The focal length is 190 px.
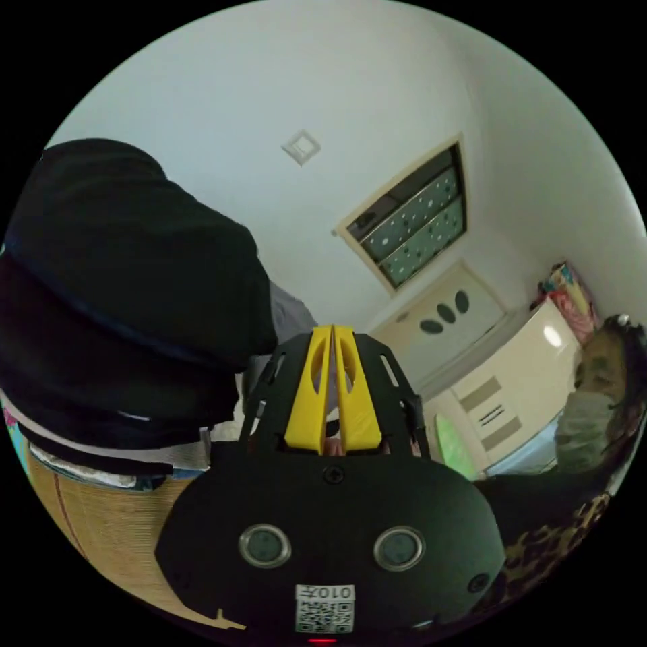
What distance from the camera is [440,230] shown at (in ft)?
7.084

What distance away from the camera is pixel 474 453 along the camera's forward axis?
140.7 centimetres

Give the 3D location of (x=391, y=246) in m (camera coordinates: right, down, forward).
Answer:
(0.834, -1.057, 2.163)

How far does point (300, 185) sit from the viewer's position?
127.7 centimetres

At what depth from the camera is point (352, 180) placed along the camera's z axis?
1355 mm

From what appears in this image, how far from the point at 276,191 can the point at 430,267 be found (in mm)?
2409

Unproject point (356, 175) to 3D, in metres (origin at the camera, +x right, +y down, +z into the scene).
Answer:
(0.276, -1.362, 1.325)

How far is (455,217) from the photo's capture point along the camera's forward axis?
6.700 ft

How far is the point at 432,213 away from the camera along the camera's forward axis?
6.290ft

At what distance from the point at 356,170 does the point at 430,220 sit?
52.02 inches

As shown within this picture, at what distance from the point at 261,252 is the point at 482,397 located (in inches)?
104.42

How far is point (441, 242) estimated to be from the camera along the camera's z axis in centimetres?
233.5

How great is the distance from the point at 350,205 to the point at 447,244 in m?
1.872

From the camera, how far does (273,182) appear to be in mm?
1198

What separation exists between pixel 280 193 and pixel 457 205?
2.375 metres

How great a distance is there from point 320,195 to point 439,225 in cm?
177.1

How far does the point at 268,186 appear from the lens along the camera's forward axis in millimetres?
1205

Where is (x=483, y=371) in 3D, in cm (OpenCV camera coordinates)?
(165.2, 42.0, 153.5)
